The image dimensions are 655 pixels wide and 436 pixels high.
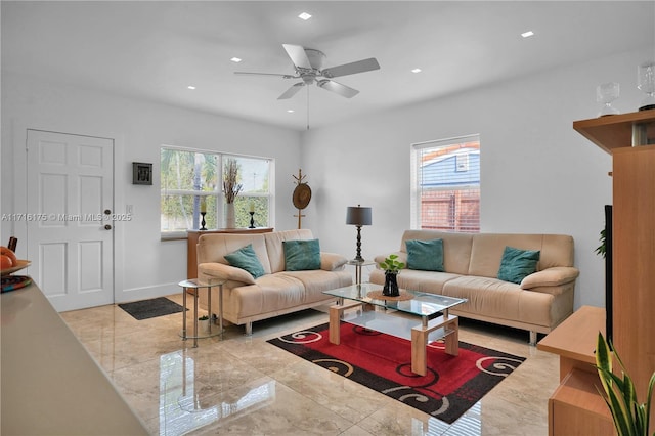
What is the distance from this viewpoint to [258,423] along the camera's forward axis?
82.0 inches

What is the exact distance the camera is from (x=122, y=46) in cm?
332

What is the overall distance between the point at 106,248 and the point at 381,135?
4074 mm

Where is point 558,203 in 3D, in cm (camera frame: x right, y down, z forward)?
(249, -16, 400)

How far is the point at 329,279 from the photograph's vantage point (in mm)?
4227

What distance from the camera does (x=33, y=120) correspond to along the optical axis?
4160 millimetres

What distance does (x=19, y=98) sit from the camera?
4.08m

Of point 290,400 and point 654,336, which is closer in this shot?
point 654,336

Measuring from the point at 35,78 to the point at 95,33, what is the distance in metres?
1.69

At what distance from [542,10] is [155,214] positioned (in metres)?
4.87

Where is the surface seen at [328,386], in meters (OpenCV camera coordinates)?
(0.00, 1.15, 2.53)

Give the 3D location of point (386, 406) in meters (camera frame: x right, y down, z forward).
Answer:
(0.36, 1.15, 2.27)

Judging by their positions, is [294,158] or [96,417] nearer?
[96,417]

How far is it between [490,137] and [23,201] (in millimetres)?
5407

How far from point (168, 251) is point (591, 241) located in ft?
16.9

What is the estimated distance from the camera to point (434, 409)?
223 cm

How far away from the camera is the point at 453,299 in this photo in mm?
3242

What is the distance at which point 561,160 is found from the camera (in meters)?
3.97

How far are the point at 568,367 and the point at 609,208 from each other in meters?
0.78

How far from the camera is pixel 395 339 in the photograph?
3.42 meters

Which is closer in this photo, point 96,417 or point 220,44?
point 96,417

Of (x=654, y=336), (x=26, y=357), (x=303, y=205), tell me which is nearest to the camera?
(x=26, y=357)

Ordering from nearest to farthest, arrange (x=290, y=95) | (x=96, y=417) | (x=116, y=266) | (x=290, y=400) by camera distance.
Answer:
(x=96, y=417), (x=290, y=400), (x=290, y=95), (x=116, y=266)
